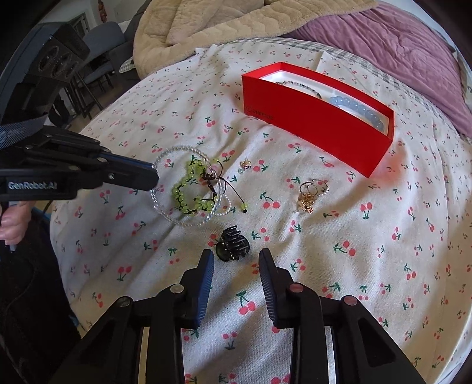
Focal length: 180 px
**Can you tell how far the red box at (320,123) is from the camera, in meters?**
0.156 m

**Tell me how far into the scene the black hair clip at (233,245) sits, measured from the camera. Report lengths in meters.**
0.126 m

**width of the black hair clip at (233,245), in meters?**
0.024 m

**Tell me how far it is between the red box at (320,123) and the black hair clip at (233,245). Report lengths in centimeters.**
14.5 cm

